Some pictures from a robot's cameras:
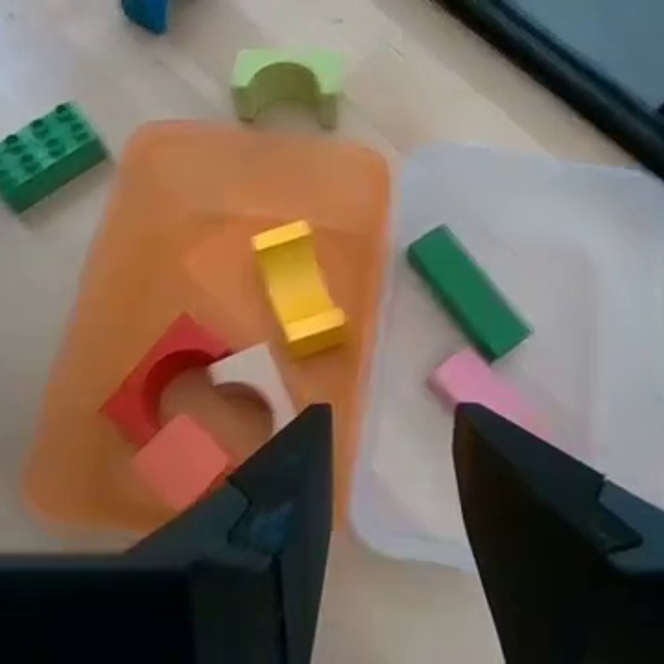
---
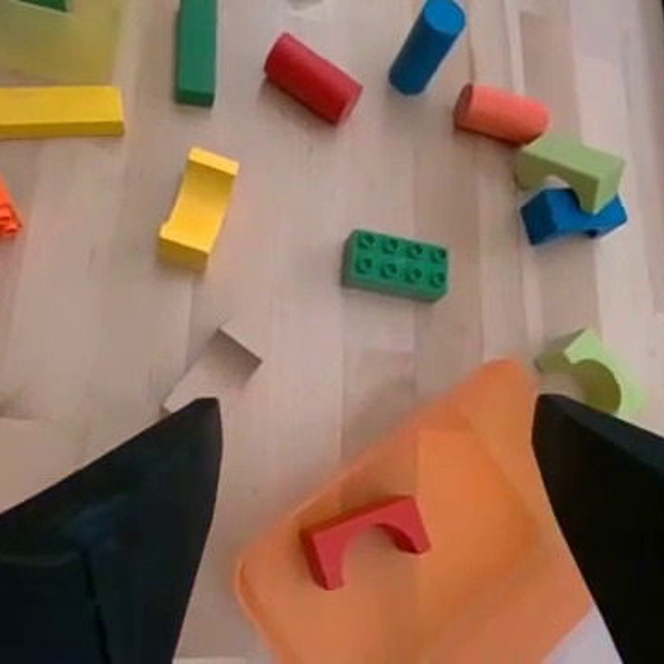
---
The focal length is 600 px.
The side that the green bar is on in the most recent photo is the left.
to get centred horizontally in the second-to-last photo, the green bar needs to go left.
